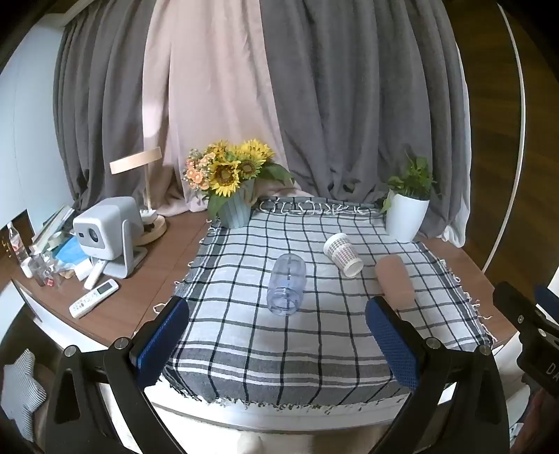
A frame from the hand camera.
Operator: From where this photo was taken, how far away is the point at <342, 254> (mm)?
Robot: 480mm
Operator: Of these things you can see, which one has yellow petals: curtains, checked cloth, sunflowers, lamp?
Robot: Sunflowers
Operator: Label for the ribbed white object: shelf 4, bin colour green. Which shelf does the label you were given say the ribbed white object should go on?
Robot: Shelf 4
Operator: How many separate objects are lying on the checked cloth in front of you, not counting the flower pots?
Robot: Three objects
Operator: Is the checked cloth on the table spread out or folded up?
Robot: The checked cloth is spread out over the table.
Operator: checking depth order, the blue pot at <236, 211> or the projector at <107, 229> nearer the camera?
Robot: the projector
Operator: Where along the depth axis is the surface at <420, 301>, counting from the camera (mm)?
Robot: 396mm
